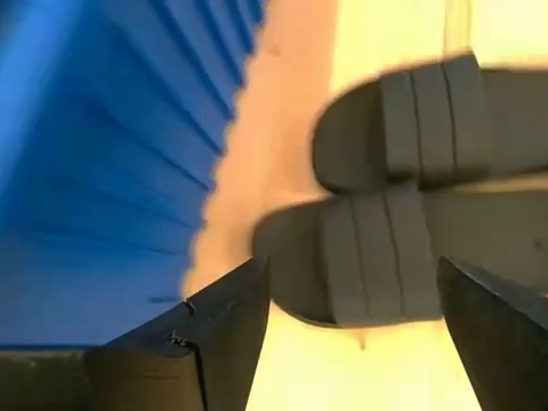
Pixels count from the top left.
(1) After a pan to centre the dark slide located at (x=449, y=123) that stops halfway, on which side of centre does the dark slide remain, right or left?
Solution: right
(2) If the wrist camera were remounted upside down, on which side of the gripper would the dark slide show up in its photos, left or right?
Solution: left
